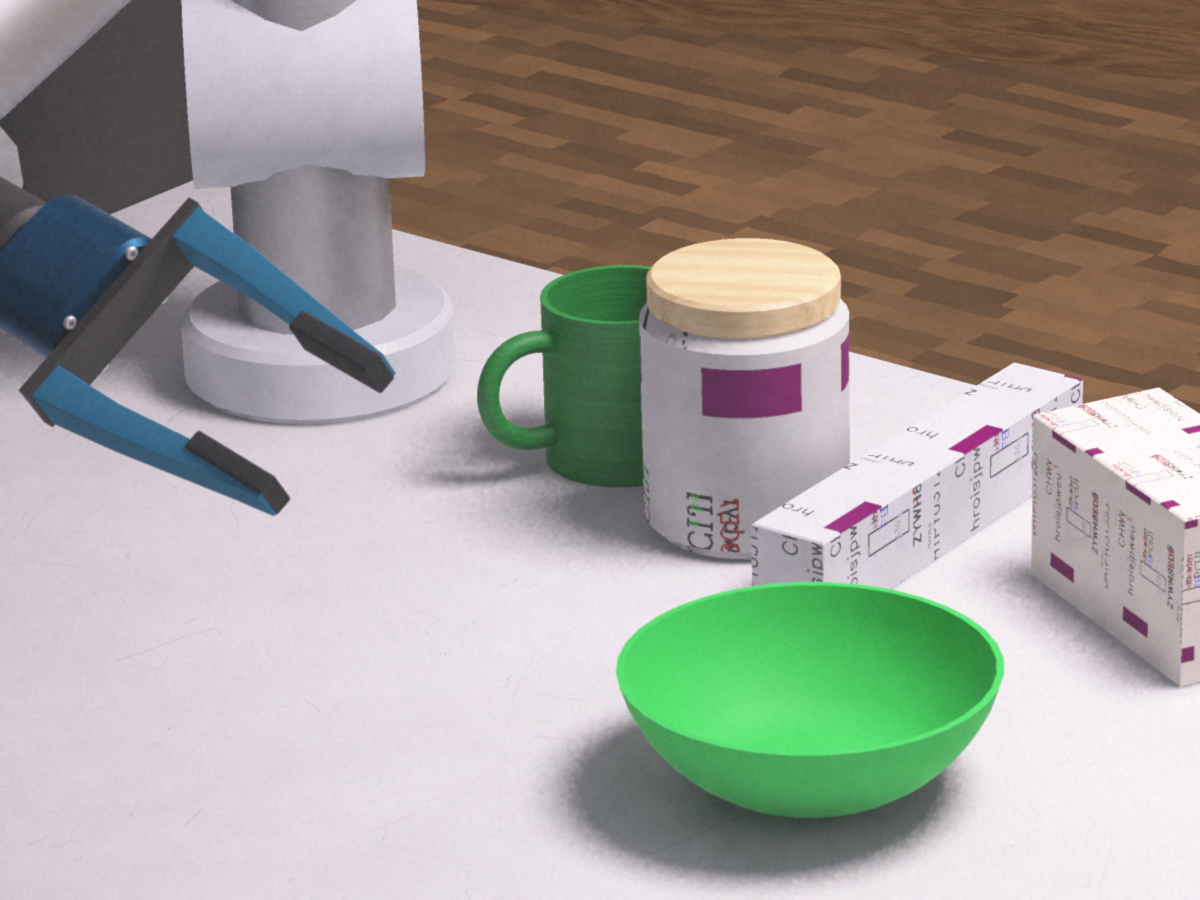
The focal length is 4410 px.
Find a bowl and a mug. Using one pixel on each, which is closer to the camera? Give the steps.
Bowl: pixel (810, 693), depth ~ 174.1 cm
Mug: pixel (581, 377), depth ~ 194.1 cm
Depths: 174.1 < 194.1
Answer: bowl
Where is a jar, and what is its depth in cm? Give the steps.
Pixel: (740, 387)
Opposite edges: (742, 238), (746, 558)
Span in the image = sqrt((746 - 742)**2 + (558 - 238)**2) = 320 px
Physical span ~ 13.9 cm
Distance from the camera = focal length * physical span / span in the image = 4410 * 13.9 / 320 = 191.6 cm
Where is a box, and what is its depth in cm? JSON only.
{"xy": [1124, 521], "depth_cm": 177.7}
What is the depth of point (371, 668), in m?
1.80
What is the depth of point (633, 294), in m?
1.99
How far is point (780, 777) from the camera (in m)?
1.62
